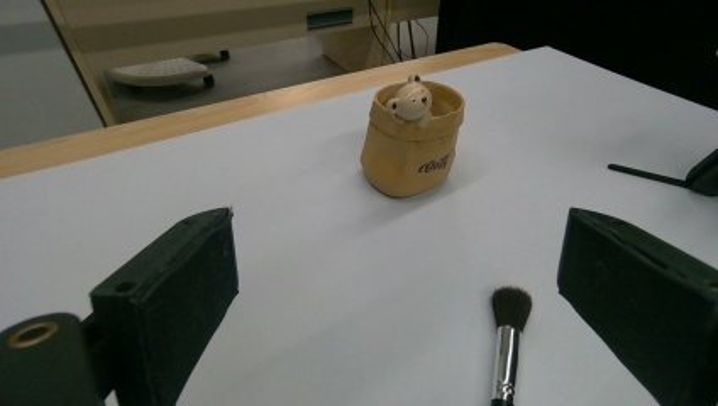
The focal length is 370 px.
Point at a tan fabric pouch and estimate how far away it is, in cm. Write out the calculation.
Position in the image: (410, 142)
Endpoints: (397, 196), (424, 81)
Apparent size = sqrt((424 - 397)**2 + (196 - 81)**2) = 118 px
Real size ~ 9.8 cm
Distance from the camera = focal length * real size / apparent size = 370 * 9.8 / 118 = 30.7 cm
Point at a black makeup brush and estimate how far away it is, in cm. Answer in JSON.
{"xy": [507, 339], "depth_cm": 22.0}
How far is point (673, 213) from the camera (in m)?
0.32
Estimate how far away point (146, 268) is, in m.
0.07
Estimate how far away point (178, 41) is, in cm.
127.1
